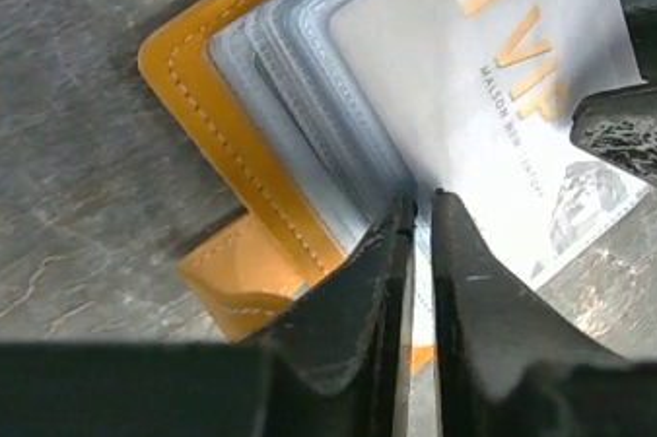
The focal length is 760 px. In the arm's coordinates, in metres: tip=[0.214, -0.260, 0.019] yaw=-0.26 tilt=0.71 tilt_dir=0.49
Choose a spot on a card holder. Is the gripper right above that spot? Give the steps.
Card holder: at (282, 226)
Spot straight below the gripper: (386, 190)
Error right in the image ≈ -0.024 m
Error up in the image ≈ 0.002 m
Image right, in the arm's axes = (cos(yaw), sin(yaw)) = (cos(-0.26), sin(-0.26)) = (0.966, -0.257)
Image up, in the arm's axes = (-sin(yaw), cos(yaw)) = (0.257, 0.966)
Move = error right · image right + error up · image up = -0.024 · (0.966, -0.257) + 0.002 · (0.257, 0.966) = (-0.023, 0.008) m
Goal = tip + move = (0.214, -0.260) + (-0.023, 0.008) = (0.191, -0.252) m
Length of the move = √((-0.023)² + 0.008²) = 0.024 m
Lined up (within 0.02 m)? 0.024 ≥ 0.02, so no
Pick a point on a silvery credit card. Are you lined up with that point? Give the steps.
Silvery credit card: at (502, 22)
Spot straight below the gripper: (386, 190)
Error right in the image ≈ 0.017 m
Error up in the image ≈ 0.038 m
Image right, in the arm's axes = (cos(yaw), sin(yaw)) = (cos(-0.26), sin(-0.26)) = (0.966, -0.257)
Image up, in the arm's axes = (-sin(yaw), cos(yaw)) = (0.257, 0.966)
Move = error right · image right + error up · image up = 0.017 · (0.966, -0.257) + 0.038 · (0.257, 0.966) = (0.026, 0.032) m
Goal = tip + move = (0.214, -0.260) + (0.026, 0.032) = (0.240, -0.228) m
Length of the move = √(0.026² + 0.032²) = 0.041 m
Lined up (within 0.02 m)? 0.041 ≥ 0.02, so no
